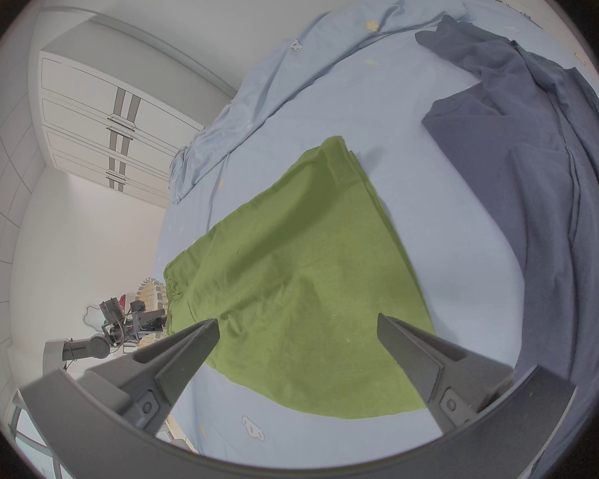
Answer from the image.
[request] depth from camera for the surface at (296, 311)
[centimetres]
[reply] 17.3 centimetres
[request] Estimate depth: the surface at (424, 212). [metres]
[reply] 0.131 metres
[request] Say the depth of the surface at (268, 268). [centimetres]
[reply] 19.6 centimetres
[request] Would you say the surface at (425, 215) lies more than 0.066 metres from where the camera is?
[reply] Yes
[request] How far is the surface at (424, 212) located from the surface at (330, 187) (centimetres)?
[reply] 9.8 centimetres
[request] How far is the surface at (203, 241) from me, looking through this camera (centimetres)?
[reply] 28.6 centimetres
